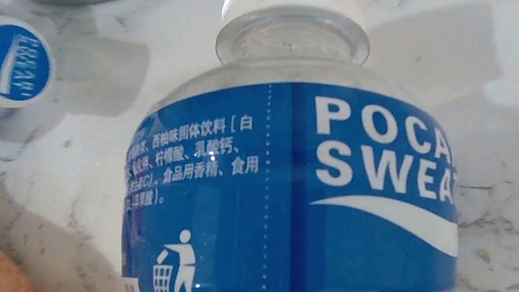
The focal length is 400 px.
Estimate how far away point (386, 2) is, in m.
0.12
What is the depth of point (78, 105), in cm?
16.4
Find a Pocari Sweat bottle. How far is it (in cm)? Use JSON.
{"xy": [290, 237], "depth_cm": 5.5}
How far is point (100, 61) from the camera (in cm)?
16.4
